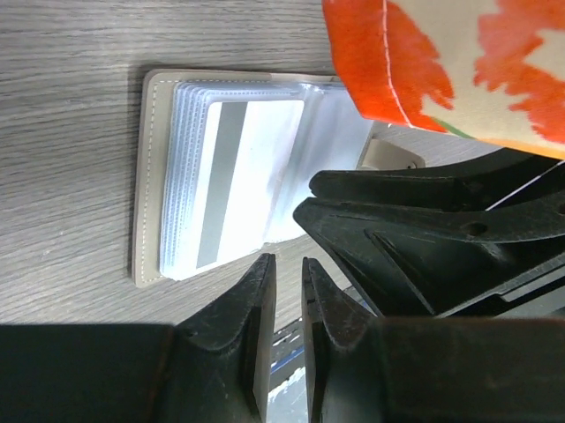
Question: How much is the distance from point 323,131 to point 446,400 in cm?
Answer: I get 19.0 centimetres.

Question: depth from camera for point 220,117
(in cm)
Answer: Maybe 15.3 centimetres.

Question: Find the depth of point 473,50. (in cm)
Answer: It's 5.7 centimetres away.

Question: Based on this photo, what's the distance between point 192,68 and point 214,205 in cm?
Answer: approx 6.0 centimetres

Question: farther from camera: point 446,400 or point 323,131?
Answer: Point 323,131, by depth.

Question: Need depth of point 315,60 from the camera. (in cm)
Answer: Maybe 18.7 centimetres.

